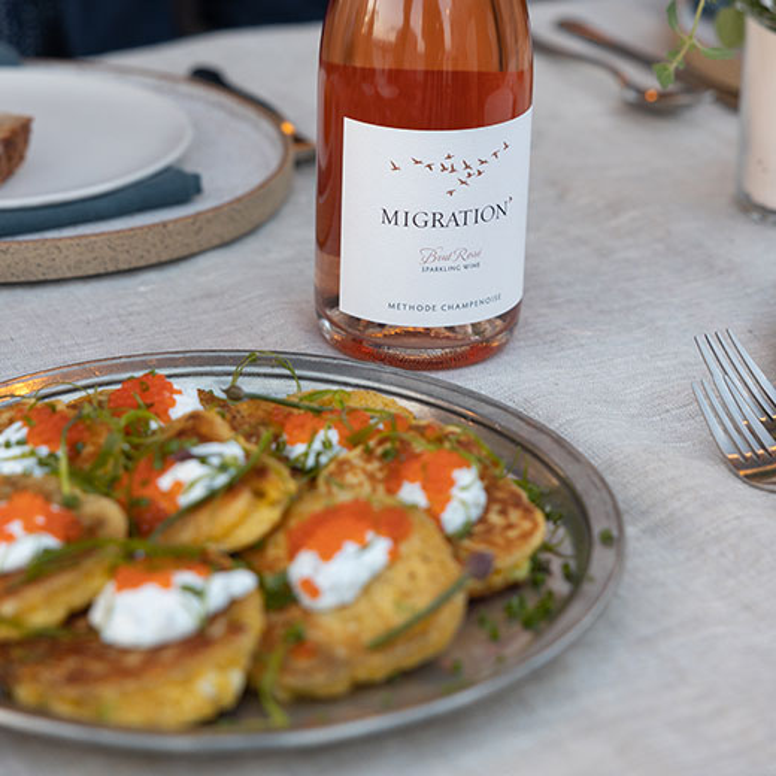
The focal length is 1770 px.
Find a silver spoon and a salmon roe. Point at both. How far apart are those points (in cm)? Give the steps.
Silver spoon: pixel (633, 88), depth: about 105.3 cm
Salmon roe: pixel (348, 527), depth: about 53.5 cm
Difference across the image: about 27.2 cm
Depth difference = 105.3 - 53.5 = 51.8 cm
Distance = sqrt(difference across the image^2 + depth difference^2) = sqrt(27.2^2 + 51.8^2) = 58.5 cm
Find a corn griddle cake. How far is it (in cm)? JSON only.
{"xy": [487, 534], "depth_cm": 56.9}
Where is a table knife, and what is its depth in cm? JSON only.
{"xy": [276, 115], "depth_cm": 94.9}
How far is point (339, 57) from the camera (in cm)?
70.8
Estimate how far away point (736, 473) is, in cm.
66.1
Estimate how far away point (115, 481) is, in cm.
57.0
